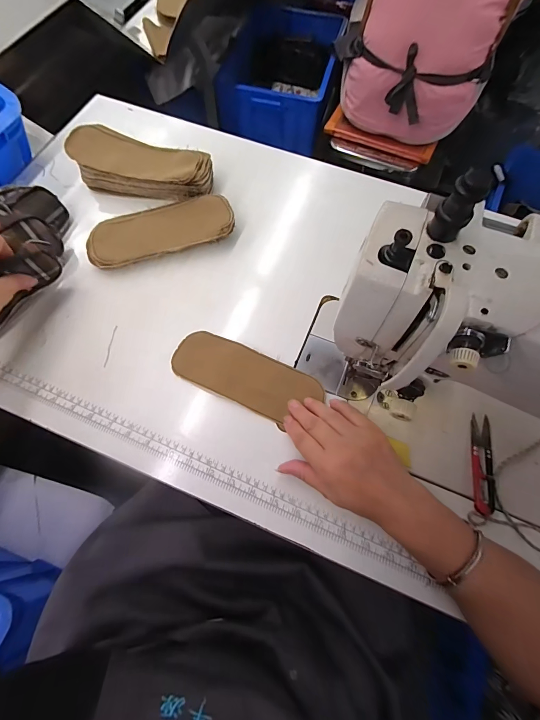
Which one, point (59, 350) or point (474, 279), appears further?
point (59, 350)

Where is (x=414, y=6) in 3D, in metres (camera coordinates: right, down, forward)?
(0.314, -0.767, 0.721)

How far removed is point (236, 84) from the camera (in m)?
1.063

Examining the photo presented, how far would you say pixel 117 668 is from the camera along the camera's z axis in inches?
10.56

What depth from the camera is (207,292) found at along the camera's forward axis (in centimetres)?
45.0

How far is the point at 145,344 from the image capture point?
41.9 cm

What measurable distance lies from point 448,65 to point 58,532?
4.336ft

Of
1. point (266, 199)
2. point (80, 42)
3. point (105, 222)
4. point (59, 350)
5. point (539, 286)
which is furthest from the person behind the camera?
point (80, 42)

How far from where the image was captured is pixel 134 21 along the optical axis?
0.784 meters

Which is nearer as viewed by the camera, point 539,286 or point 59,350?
point 539,286

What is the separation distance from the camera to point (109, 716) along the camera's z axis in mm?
217

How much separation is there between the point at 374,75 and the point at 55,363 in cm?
98.9

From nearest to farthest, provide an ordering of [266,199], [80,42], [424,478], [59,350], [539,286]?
[539,286], [424,478], [59,350], [266,199], [80,42]

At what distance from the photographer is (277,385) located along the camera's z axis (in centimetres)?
39.3

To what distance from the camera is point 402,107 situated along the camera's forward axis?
0.842m

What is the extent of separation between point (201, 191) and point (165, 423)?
13.16 inches

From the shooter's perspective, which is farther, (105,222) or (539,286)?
(105,222)

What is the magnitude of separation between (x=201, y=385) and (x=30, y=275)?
9.85 inches

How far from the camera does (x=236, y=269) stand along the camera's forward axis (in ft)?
1.527

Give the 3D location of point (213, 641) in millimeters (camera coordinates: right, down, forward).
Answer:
(-66, 327, 386)

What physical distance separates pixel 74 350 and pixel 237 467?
251mm

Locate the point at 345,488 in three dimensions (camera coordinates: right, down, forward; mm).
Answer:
(69, 118, 306)

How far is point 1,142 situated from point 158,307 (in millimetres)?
344
